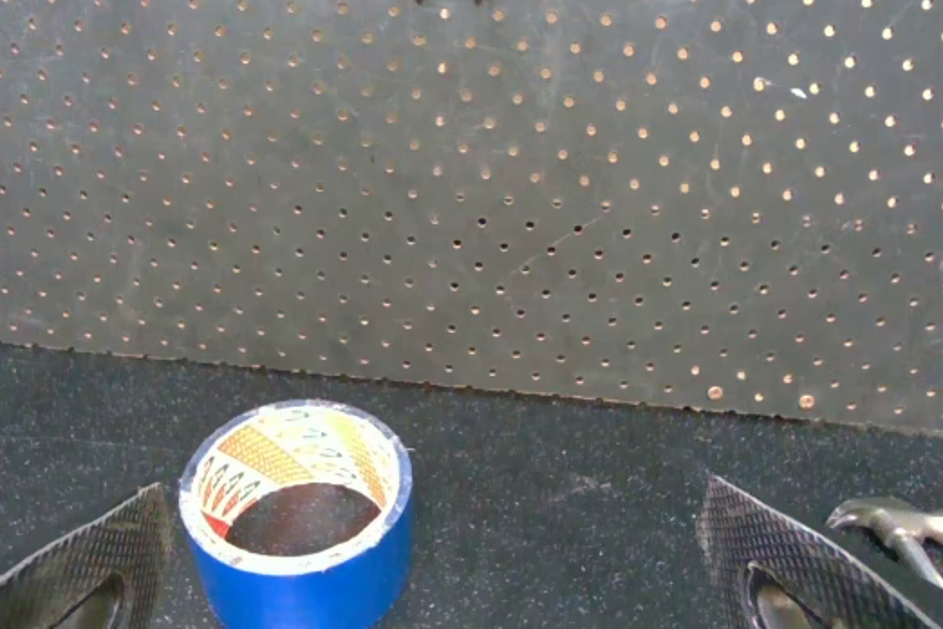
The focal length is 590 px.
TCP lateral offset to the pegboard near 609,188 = right: 8.5 cm
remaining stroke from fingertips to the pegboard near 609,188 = 22.4 cm
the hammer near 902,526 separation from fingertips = 27.1 cm
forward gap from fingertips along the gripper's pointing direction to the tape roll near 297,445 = 14.1 cm
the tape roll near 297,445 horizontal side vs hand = left
